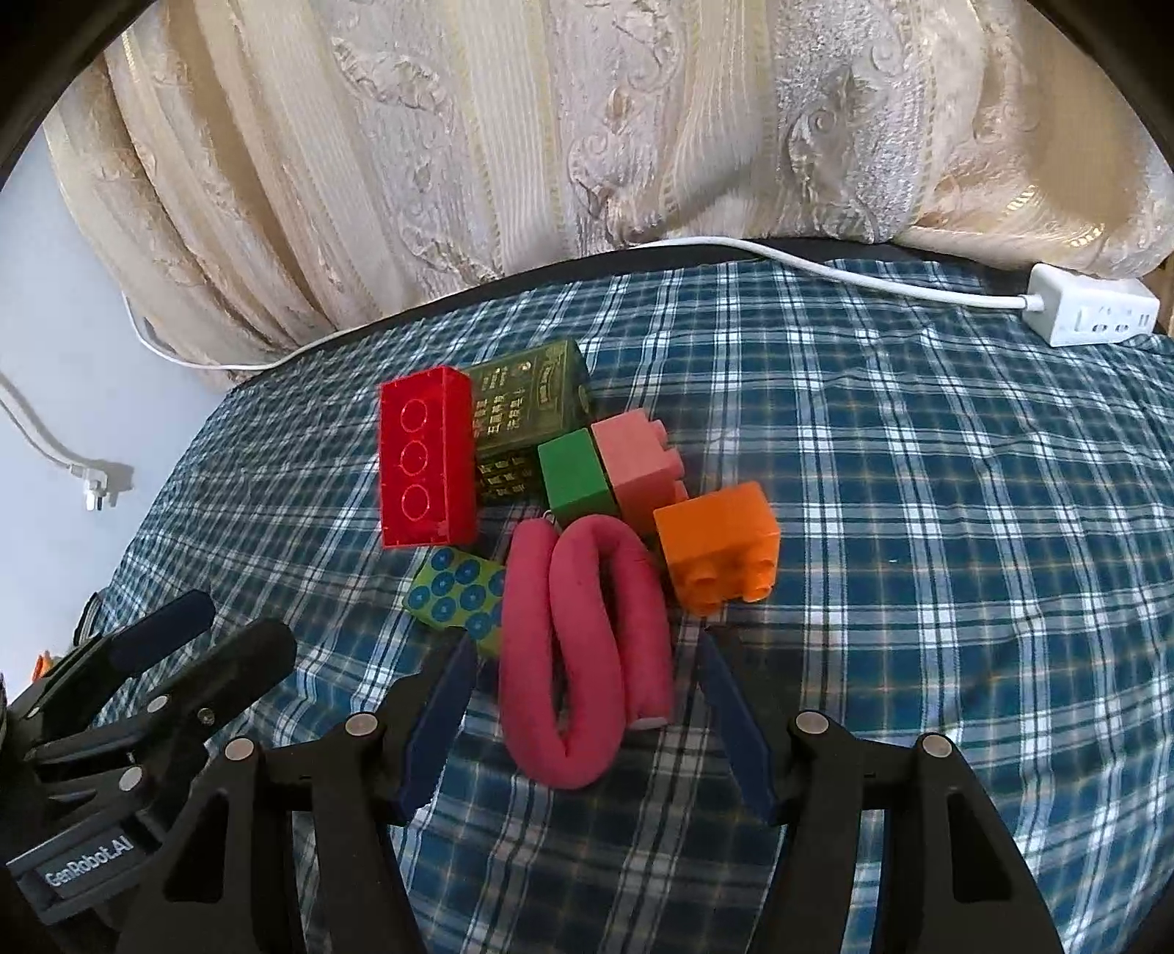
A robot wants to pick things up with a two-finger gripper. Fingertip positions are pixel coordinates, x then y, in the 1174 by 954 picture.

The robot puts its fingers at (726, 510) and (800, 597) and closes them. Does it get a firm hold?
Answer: Yes

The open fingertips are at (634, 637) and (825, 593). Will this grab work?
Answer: No

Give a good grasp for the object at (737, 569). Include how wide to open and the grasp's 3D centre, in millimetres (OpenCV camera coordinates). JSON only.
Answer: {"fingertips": [[632, 605], [805, 537]], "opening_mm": 59, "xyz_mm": [41, 17, 134]}

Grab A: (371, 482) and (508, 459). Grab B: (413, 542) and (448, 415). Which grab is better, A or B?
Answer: A

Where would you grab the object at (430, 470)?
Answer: [[372, 468], [513, 469]]

